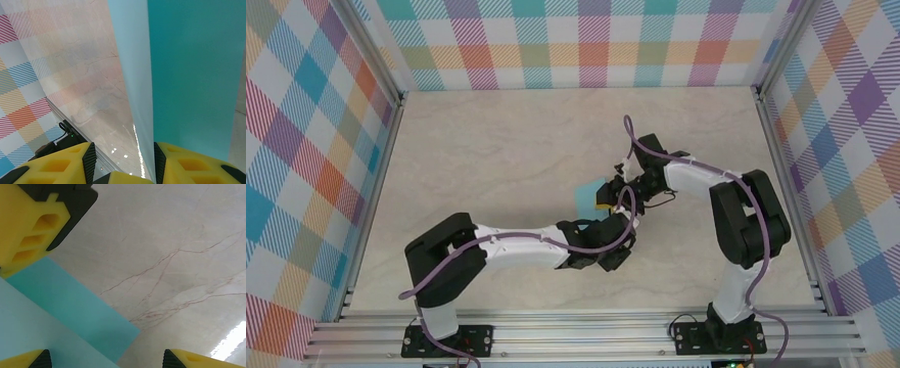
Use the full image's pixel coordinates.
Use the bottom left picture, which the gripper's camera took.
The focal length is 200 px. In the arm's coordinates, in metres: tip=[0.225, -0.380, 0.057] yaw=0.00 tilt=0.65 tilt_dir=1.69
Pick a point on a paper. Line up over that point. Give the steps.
Paper: at (23, 334)
Where the gripper would land: (111, 348)
Gap right in the picture: about -0.057 m
Gap up in the picture: about 0.010 m
Picture right, in the arm's axes = (cos(yaw), sin(yaw)) = (cos(0.00), sin(0.00)) = (1.000, 0.000)
Picture up, in the arm's axes = (-sin(yaw), cos(yaw)) = (0.000, 1.000)
Move = gap right * picture right + gap up * picture up = -0.057 * (1.000, 0.000) + 0.010 * (0.000, 1.000) = (-0.057, 0.010) m
New position = tip + move = (0.225, -0.380) + (-0.057, 0.010) = (0.168, -0.370) m
Distance to move = sqrt((-0.057)^2 + 0.010^2) = 0.058 m
Lined up before the move (within 0.02 m)? 0.058 >= 0.02, so no
